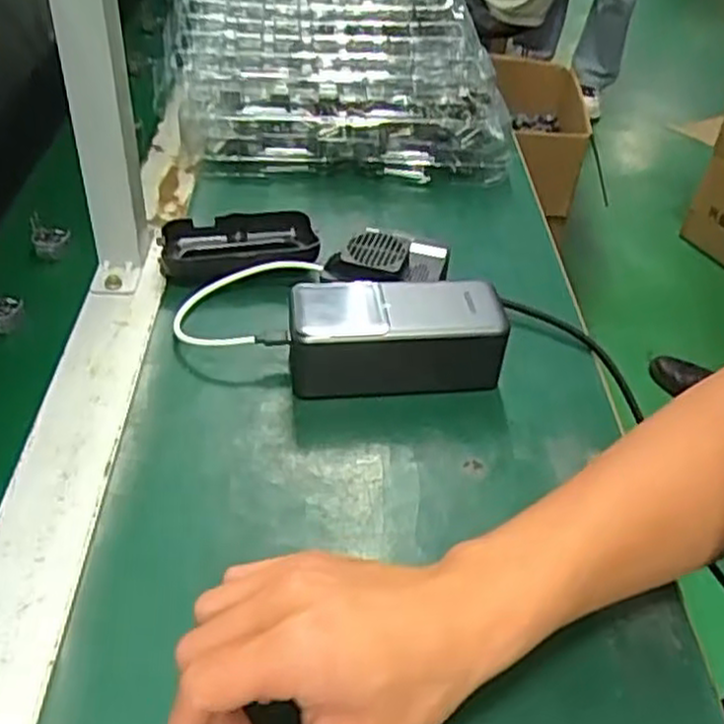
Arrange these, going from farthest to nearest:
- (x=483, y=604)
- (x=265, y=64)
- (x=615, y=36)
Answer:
(x=615, y=36), (x=265, y=64), (x=483, y=604)

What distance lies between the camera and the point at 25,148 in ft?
4.79

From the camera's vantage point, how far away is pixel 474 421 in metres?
0.46

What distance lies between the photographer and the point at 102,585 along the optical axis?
367mm

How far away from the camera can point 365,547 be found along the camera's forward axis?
394 millimetres

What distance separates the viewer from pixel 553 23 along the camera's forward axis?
8.392ft

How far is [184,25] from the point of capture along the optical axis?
66.2cm

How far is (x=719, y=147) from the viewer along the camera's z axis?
181.0 centimetres

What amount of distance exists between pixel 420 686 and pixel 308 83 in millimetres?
499

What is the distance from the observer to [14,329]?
0.50m

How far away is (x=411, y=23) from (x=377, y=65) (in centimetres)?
10.0

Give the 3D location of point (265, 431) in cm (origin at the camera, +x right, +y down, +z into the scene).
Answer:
(-5.5, 4.0, 44.3)

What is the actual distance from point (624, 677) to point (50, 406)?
0.34 m

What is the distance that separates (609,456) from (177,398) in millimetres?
250

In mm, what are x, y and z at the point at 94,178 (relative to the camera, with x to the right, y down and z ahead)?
(-174, -120, 496)

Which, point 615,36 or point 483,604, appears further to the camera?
point 615,36

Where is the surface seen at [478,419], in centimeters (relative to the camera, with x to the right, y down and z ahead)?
(7.1, 3.5, 46.1)

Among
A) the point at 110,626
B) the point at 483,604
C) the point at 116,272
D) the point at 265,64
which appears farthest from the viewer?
the point at 265,64

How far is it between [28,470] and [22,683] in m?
0.12

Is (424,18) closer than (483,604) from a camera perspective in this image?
No

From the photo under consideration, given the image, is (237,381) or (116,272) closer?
(237,381)

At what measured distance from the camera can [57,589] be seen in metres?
0.37

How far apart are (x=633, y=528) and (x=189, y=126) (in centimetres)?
46.9
